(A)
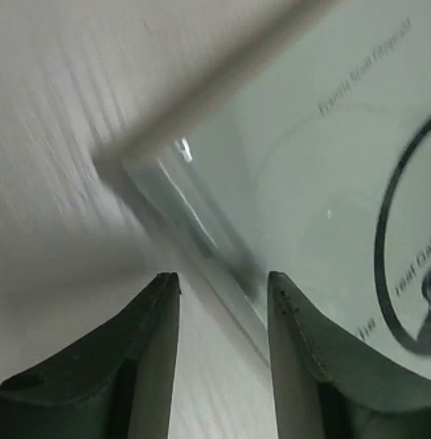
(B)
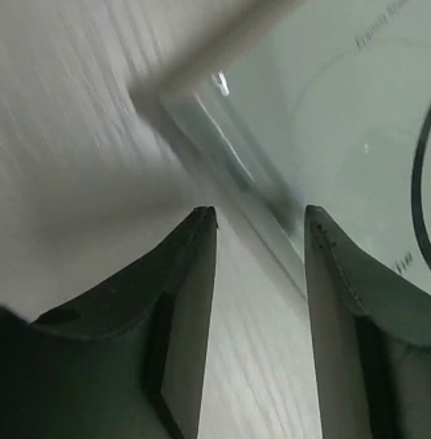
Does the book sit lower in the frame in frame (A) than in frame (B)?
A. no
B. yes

B

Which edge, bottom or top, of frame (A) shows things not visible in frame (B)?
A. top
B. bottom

A

